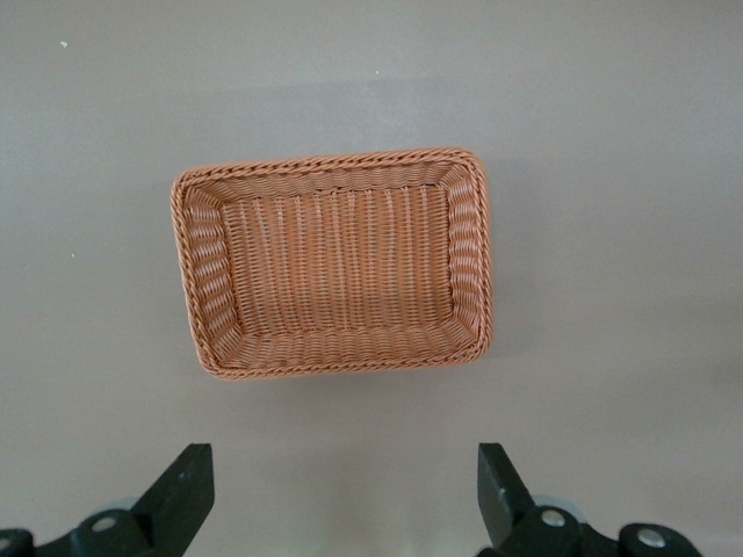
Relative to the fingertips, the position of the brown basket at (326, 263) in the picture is higher.
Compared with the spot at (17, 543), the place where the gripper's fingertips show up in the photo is higher.
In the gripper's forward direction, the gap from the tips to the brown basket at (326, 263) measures 39.0 cm.
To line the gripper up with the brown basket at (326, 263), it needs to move 4.9 cm left.
